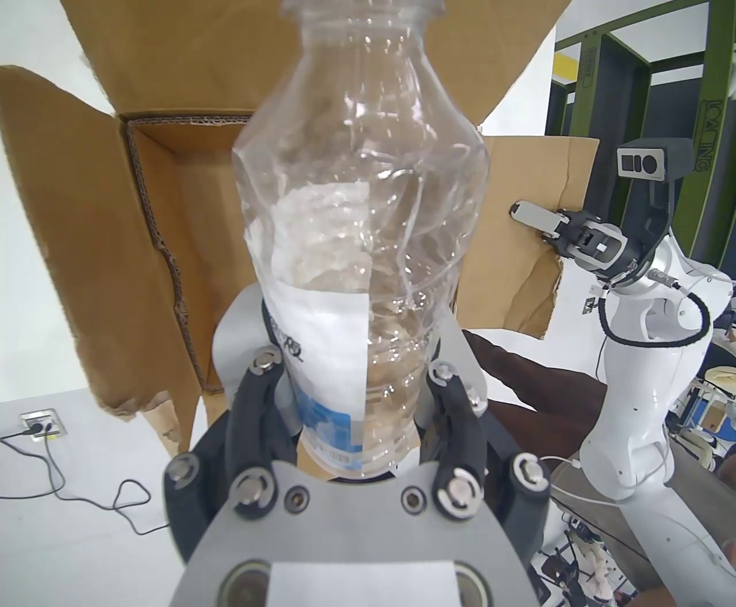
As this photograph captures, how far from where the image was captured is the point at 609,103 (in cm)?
78.3

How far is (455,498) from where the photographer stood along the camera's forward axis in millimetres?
57

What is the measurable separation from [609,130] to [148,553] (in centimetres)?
246.9

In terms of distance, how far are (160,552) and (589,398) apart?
183.6 centimetres

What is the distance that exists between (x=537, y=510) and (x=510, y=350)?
1.853 meters

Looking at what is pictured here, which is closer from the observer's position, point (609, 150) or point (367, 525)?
point (367, 525)

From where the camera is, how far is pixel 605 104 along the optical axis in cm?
77.1

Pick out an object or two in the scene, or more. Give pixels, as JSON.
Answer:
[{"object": "open cardboard box", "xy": [155, 189]}, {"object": "clear plastic bottle", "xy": [361, 230]}]

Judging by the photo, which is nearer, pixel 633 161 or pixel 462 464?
pixel 462 464

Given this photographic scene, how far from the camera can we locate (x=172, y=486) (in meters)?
0.065

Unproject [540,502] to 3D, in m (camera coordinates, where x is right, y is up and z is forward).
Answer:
(0.043, -0.046, 0.062)

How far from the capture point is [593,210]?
37.53 inches

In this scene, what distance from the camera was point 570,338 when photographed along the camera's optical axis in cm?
194.2

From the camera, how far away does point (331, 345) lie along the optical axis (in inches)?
2.93

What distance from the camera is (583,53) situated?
2.339 feet

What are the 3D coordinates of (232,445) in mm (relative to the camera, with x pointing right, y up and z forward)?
(-32, -35, 69)

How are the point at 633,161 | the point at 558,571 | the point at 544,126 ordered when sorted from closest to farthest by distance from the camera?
1. the point at 633,161
2. the point at 544,126
3. the point at 558,571

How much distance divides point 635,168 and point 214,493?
1.378 feet
